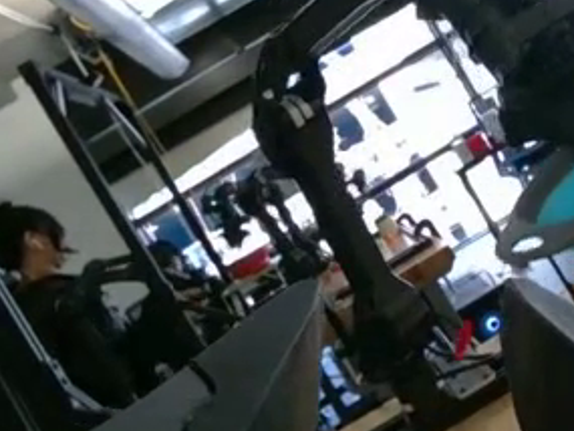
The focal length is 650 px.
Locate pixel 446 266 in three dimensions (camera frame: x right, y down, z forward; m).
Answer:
(0.431, 0.138, 1.749)

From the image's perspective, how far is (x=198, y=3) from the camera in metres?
4.091

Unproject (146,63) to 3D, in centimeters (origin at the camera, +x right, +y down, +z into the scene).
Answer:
(-81.3, -89.3, 395.3)

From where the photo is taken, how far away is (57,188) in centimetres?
395.1

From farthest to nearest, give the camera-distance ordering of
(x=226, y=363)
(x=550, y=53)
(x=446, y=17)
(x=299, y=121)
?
(x=299, y=121)
(x=446, y=17)
(x=550, y=53)
(x=226, y=363)

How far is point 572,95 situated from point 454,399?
416mm

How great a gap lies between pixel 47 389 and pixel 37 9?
3602mm

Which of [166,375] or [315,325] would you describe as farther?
[166,375]

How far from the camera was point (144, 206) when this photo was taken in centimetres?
419.2

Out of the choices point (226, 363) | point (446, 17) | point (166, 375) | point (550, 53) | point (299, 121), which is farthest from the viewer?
point (166, 375)

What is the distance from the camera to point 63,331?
6.944ft

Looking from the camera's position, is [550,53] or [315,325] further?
[550,53]

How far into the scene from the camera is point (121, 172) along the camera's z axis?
4.189 metres

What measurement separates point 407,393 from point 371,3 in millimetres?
437

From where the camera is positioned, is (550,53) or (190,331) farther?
(190,331)

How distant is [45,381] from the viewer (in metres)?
0.755

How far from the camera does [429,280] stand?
68.62 inches

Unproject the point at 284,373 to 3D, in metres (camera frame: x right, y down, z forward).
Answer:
(0.000, 0.019, 0.079)

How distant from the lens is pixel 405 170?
14.101ft

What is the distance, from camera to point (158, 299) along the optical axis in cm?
202.1

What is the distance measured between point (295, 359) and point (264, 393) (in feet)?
0.044

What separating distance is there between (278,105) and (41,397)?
0.412 m

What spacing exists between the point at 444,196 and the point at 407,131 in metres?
0.488
